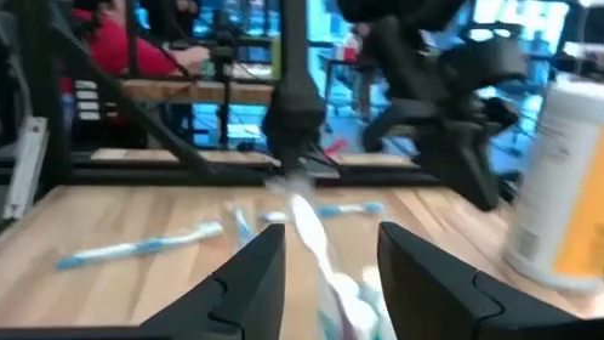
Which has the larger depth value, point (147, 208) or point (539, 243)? My answer is point (147, 208).
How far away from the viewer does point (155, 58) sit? 1.71 m from the camera.
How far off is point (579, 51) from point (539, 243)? They're about 4.17 m apart.
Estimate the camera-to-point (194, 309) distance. The camera is 0.06 m from point (194, 309).
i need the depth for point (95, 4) Close to 1.72 m.
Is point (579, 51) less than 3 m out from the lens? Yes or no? No.
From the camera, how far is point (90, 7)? Its depth is about 1.71 m.
